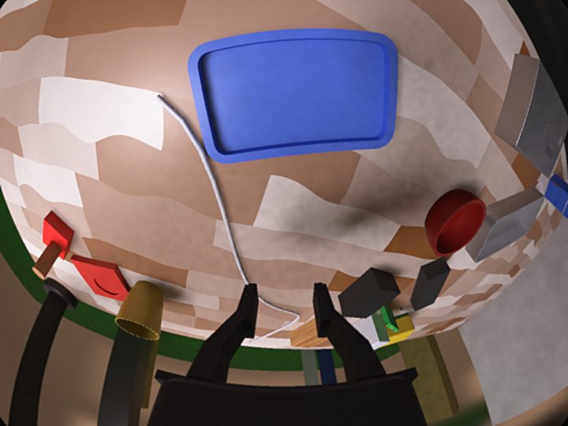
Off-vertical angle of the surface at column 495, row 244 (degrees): 0
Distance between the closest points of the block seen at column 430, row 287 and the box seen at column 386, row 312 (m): 0.04
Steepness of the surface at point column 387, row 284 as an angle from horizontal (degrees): 90
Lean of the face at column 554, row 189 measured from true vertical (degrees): 0
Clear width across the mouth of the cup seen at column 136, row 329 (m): 0.06
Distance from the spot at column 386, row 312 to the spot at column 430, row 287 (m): 0.08
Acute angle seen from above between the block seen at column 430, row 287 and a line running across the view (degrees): 72
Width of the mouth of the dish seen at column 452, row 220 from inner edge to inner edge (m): 0.07
